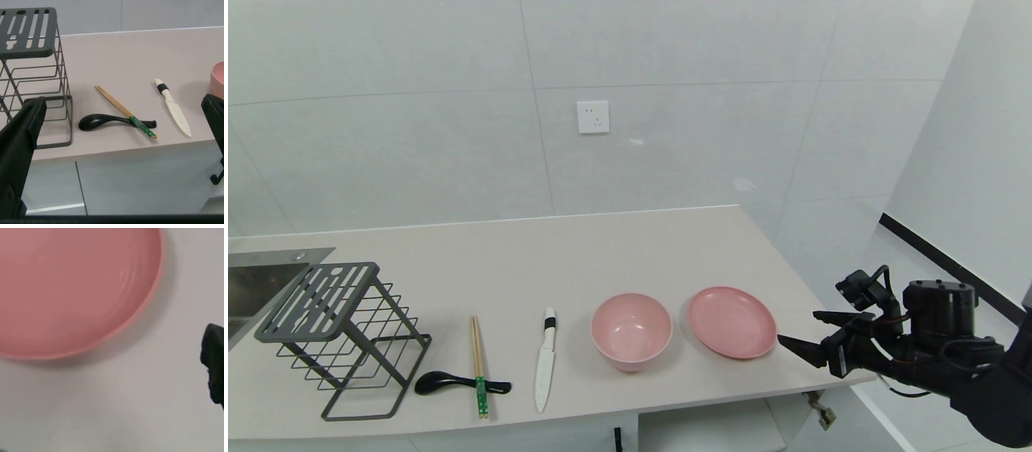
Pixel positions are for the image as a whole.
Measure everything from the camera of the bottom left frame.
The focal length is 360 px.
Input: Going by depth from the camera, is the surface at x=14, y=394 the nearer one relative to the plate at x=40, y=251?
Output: yes
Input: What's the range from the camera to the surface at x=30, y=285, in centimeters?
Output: 24.6cm
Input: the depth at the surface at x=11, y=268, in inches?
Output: 9.8in
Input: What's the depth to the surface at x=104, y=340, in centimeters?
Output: 21.6cm
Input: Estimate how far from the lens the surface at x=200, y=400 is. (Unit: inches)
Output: 8.7in
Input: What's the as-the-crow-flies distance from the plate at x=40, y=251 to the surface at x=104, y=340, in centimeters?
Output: 8.9cm
